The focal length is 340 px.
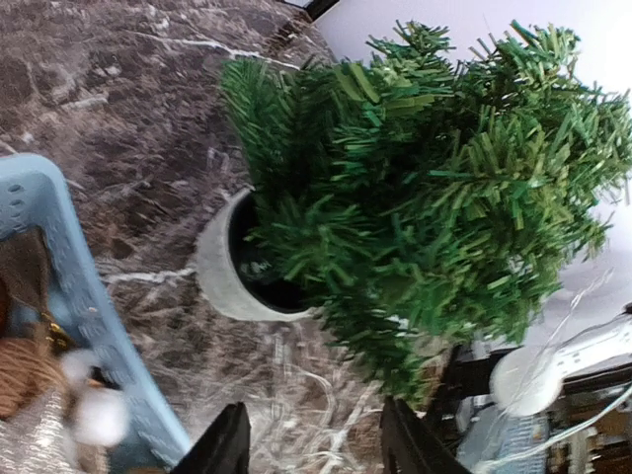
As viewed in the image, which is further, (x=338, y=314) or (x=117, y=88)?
(x=117, y=88)

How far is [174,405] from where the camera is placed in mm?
211

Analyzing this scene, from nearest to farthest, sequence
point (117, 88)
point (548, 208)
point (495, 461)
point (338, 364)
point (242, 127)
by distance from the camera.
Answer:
point (548, 208) < point (242, 127) < point (117, 88) < point (338, 364) < point (495, 461)

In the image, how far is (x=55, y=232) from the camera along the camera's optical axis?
0.146 metres

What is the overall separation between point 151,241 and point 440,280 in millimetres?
213

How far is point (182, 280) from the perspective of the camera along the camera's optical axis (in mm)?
250

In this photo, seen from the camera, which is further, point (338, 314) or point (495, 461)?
point (495, 461)

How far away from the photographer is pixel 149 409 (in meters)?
0.138

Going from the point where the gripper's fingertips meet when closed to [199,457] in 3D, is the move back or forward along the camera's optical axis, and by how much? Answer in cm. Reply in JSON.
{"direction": "back", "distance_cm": 2.9}

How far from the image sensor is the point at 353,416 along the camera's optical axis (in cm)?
33.0

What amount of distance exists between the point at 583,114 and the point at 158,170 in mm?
287

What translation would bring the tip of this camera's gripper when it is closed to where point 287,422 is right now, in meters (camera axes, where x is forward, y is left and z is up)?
(0.179, 0.020, -0.110)

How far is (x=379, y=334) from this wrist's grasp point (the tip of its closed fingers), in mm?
66

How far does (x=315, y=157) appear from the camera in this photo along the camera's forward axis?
0.151m

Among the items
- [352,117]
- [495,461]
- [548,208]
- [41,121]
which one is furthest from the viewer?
[495,461]

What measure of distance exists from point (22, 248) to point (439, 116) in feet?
0.760

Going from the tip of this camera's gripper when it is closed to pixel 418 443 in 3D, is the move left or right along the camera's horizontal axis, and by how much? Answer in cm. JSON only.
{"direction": "right", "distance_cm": 2.4}

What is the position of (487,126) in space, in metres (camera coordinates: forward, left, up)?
(0.097, -0.060, 0.037)

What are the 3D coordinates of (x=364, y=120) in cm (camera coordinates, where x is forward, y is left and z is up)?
(11.1, -2.0, 4.0)

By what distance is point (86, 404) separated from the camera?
0.135 meters

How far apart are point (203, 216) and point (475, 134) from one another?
0.770ft

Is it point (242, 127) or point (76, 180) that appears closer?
point (242, 127)

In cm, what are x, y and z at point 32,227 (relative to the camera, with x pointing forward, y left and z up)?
(16.1, 16.9, 0.6)

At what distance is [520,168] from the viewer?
0.286ft

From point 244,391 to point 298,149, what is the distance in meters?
0.199

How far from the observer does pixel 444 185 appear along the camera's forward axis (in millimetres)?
104

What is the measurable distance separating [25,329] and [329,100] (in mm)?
210
